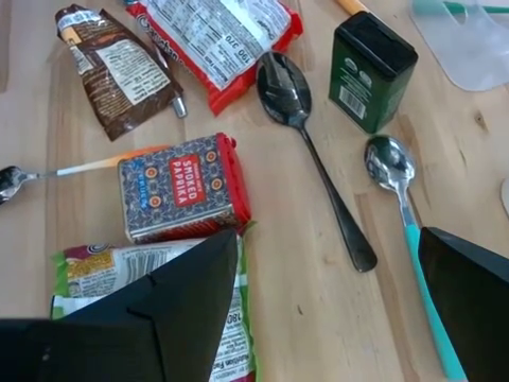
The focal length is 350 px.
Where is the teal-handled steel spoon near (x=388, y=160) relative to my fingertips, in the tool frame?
right 59 mm; down 22 mm; forward 180 mm

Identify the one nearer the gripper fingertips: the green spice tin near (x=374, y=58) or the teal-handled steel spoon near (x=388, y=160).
the green spice tin

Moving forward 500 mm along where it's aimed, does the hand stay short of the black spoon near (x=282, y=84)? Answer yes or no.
no

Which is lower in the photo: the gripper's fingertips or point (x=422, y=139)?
the gripper's fingertips

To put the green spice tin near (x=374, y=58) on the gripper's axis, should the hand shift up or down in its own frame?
up

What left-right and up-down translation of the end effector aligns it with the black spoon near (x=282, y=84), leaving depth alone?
left 29 mm; up 36 mm

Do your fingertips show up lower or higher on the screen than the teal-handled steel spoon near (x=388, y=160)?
lower

